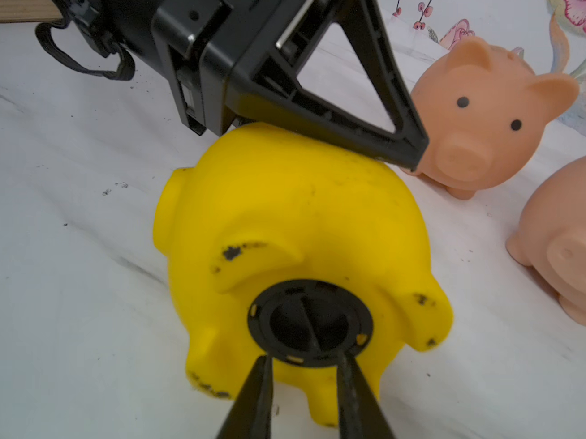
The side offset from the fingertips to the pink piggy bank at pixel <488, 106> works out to 4.8 inches right.
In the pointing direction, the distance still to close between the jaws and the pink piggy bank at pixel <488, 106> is 5.8 inches.
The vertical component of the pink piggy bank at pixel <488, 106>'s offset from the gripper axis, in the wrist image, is 2.0 inches up.
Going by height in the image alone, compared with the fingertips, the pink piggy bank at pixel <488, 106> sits higher.
